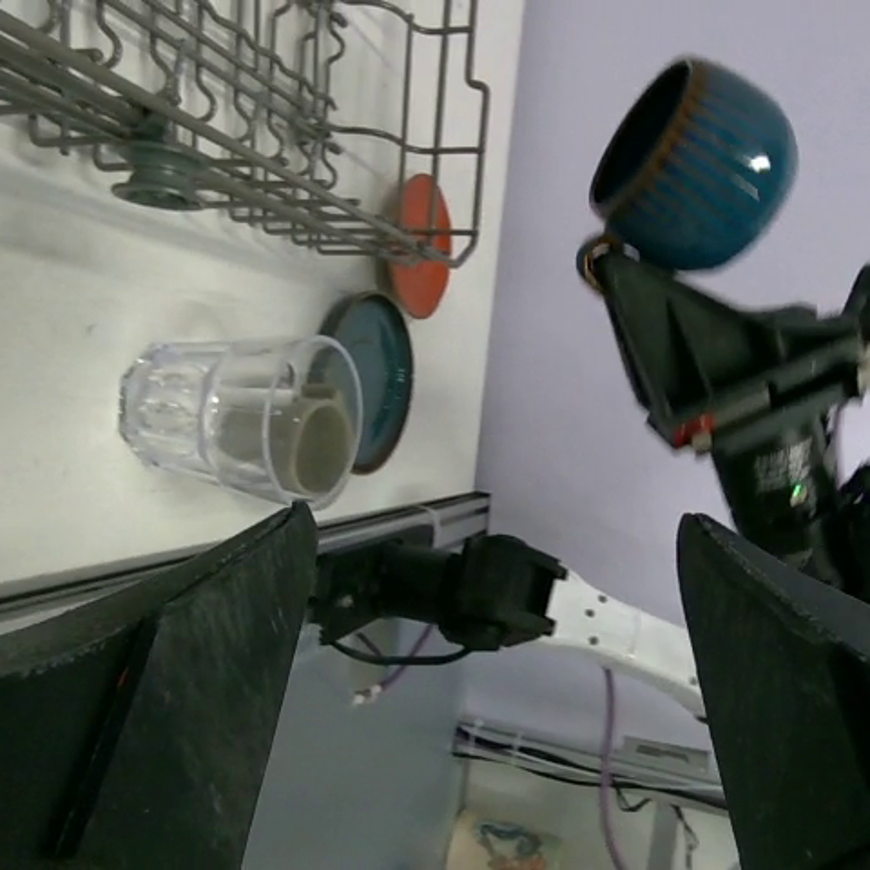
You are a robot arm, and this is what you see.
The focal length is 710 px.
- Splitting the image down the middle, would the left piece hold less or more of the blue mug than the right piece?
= less
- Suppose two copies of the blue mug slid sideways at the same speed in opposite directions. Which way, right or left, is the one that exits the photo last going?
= left
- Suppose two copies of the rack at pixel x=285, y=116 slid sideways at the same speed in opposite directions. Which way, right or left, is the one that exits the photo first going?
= left
